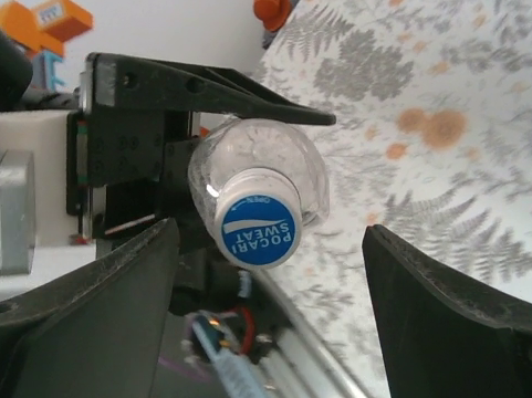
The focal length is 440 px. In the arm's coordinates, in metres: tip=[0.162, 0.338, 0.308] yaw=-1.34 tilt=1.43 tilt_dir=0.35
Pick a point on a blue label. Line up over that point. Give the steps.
Blue label: at (258, 229)
Going straight down, the gripper lands at: (269, 231)
Offset right in the image ≈ 0.001 m
Offset up in the image ≈ -0.002 m
Image right, in the arm's axes = (cos(yaw), sin(yaw)) = (cos(-1.34), sin(-1.34)) = (0.229, -0.973)
Image up, in the arm's axes = (-sin(yaw), cos(yaw)) = (0.973, 0.229)
Move = offset right · image right + offset up · image up = 0.001 · (0.229, -0.973) + (-0.002) · (0.973, 0.229) = (-0.002, -0.001) m
Goal = tip + move = (0.162, 0.338) + (-0.002, -0.001) = (0.160, 0.337) m
Distance to move = √((-0.002)² + (-0.001)²) = 0.002 m
Lined up before the move (within 0.02 m)? 0.002 < 0.02, so yes
